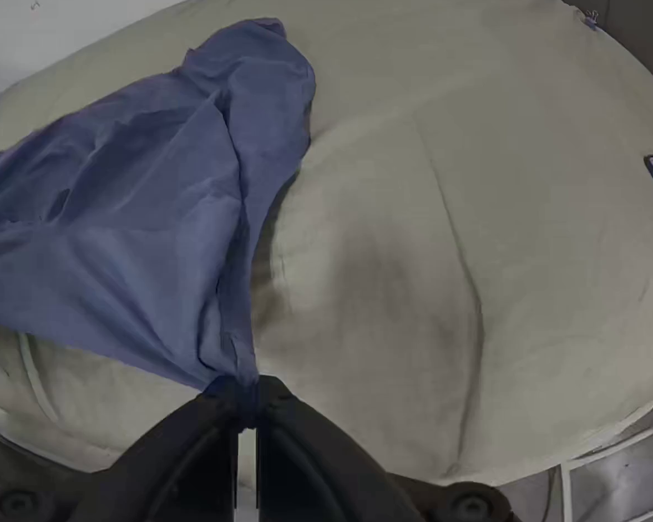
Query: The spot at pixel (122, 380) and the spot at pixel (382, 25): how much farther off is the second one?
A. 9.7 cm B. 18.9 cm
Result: B
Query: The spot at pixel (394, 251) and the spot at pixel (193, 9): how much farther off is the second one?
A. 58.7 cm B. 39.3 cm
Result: B
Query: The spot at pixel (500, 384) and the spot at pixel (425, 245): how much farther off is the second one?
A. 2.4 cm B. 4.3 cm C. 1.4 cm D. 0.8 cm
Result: B
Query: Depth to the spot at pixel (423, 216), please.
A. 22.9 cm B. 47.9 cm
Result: A
